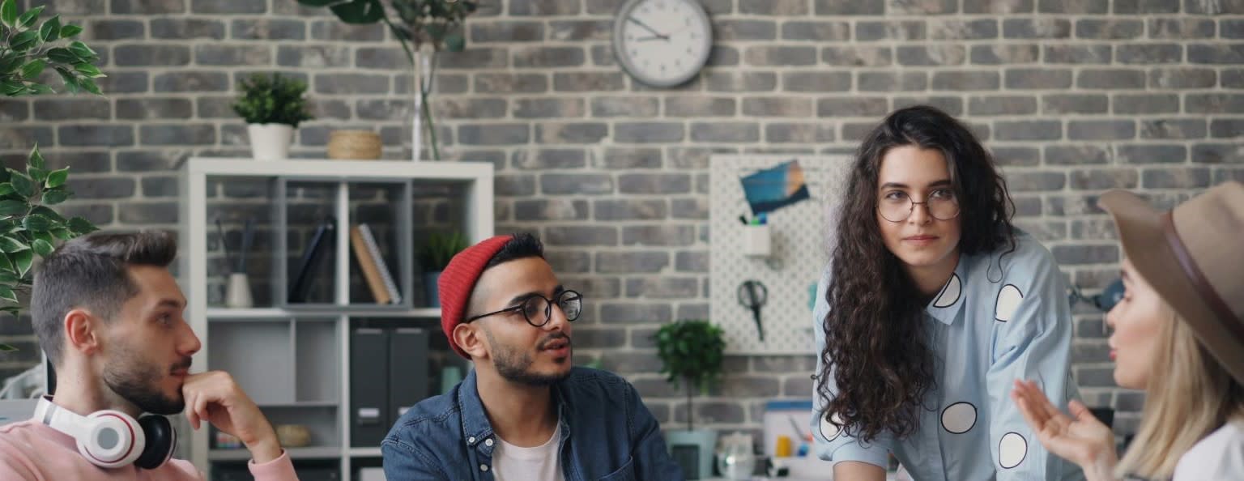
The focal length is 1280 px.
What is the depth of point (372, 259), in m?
3.891
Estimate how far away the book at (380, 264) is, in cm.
390.4
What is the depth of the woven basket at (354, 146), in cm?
389.3
